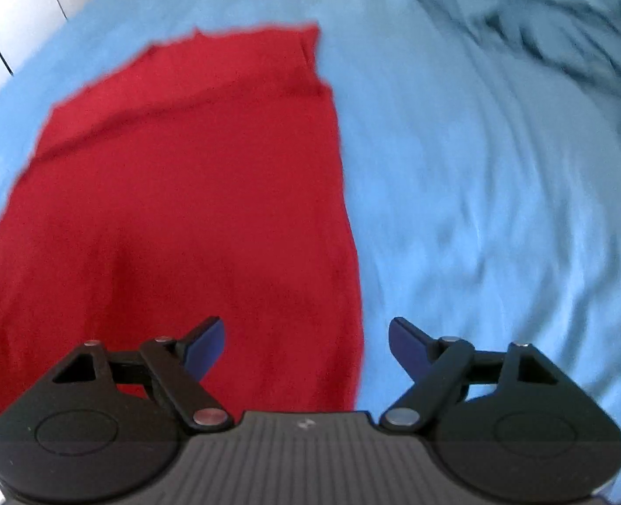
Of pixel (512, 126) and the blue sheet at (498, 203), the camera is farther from pixel (512, 126).
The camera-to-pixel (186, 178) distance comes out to 27.6 cm.
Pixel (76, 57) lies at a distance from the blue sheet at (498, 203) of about 92.6 cm.
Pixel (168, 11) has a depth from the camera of 59.3 cm.
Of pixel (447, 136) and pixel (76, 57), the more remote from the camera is pixel (76, 57).
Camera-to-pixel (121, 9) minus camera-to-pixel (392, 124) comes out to 37.8 cm.
